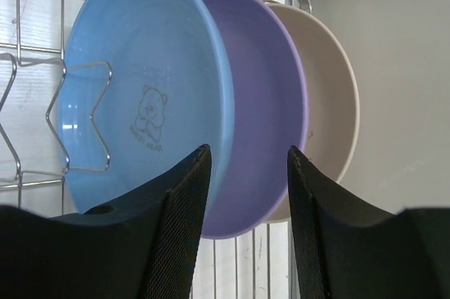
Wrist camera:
Which is closer to your fingertips, the purple plate seen at (272, 116) or the blue plate seen at (142, 22)?
a: the blue plate b: the purple plate
b
Along the gripper's pointing direction, would the dish rack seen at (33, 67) lie beyond a 10 cm advance?
a: Yes b: No
a
How far laterally do the gripper fingers have to travel to be aligned with the dish rack?
a: right 19.0 cm b: left 19.0 cm
b
